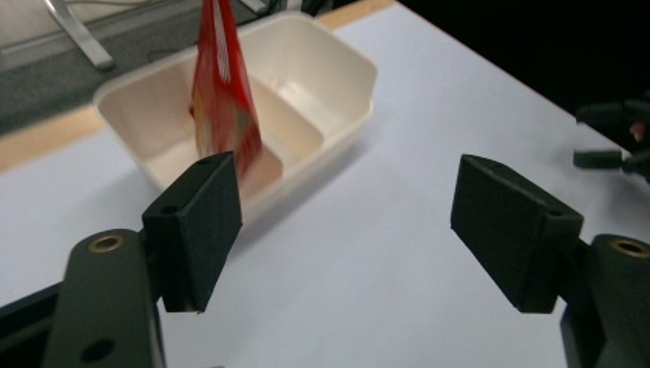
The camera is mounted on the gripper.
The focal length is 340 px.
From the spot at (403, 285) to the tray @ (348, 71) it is 22.7 cm.
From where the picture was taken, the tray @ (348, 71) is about 36.4 cm away.
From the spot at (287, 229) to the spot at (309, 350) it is 10.8 cm.
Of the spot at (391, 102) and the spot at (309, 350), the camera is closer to the spot at (309, 350).
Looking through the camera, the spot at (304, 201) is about 34.6 cm away.
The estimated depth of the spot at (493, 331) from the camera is 29.9 cm.
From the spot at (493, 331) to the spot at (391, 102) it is 29.1 cm.
